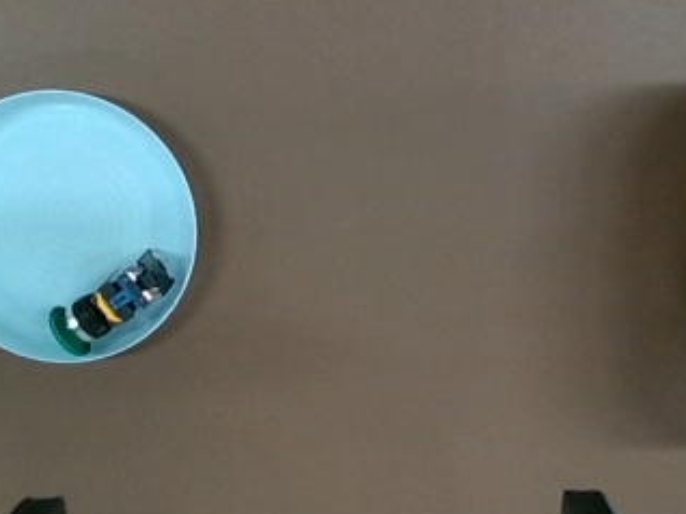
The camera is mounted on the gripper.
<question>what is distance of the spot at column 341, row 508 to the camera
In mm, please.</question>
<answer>616</answer>
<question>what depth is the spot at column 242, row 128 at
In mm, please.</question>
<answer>562</answer>
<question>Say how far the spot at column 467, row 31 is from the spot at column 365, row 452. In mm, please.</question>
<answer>302</answer>
